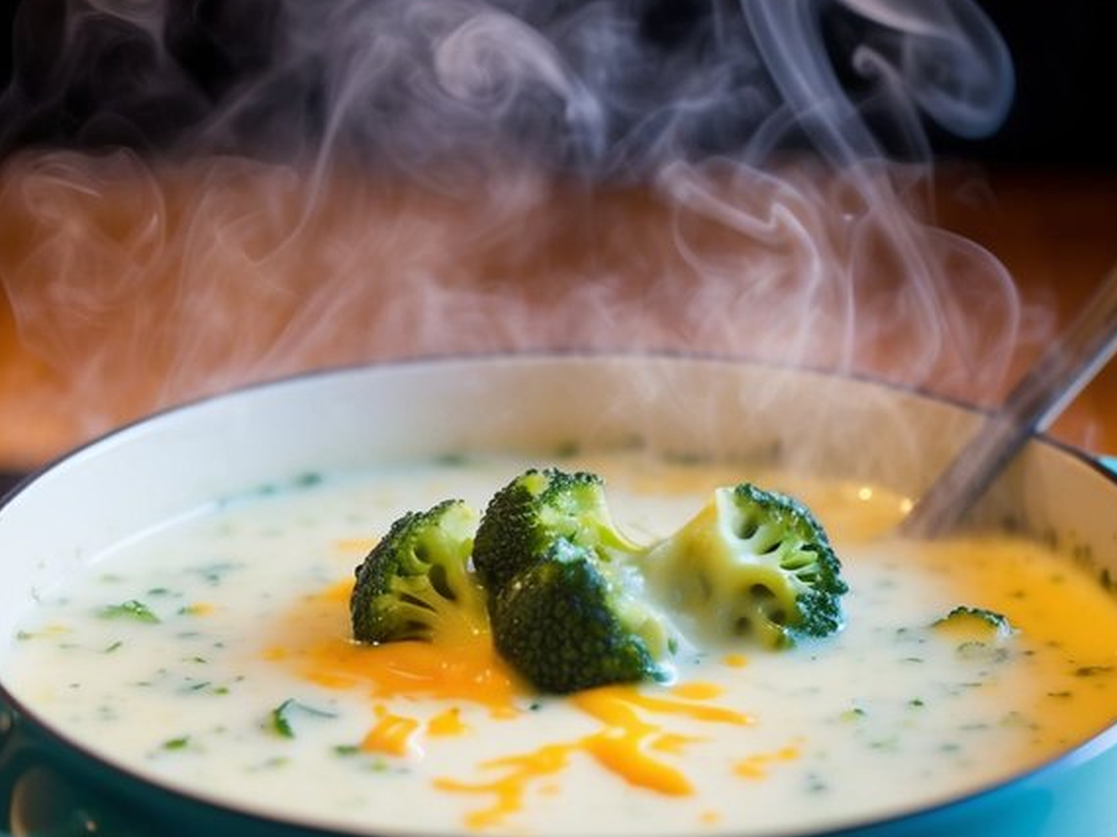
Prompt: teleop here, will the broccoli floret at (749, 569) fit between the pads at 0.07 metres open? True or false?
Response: true

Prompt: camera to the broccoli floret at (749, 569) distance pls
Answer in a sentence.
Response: From the viewpoint of this photo, the broccoli floret at (749, 569) is 0.667 metres away.

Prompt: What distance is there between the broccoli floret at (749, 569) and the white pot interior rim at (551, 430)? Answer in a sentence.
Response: The broccoli floret at (749, 569) and the white pot interior rim at (551, 430) sit about 0.080 metres from each other.

